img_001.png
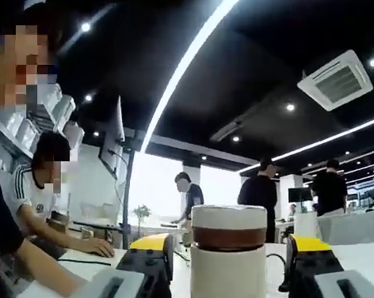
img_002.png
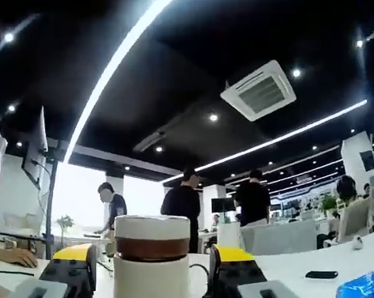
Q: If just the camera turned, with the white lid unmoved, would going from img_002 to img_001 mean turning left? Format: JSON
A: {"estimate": "yes"}
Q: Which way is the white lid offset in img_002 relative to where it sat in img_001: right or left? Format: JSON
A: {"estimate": "left"}
